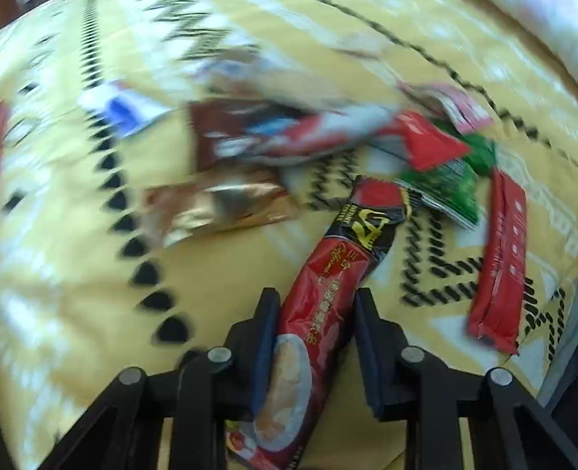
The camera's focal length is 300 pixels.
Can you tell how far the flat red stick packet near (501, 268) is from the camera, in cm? 13.0
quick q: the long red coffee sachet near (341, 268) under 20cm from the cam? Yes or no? Yes
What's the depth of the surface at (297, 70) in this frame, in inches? 9.4
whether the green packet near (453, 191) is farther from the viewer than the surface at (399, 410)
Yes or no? Yes
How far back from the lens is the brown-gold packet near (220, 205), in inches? 5.7
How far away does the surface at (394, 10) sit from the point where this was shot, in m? 0.326
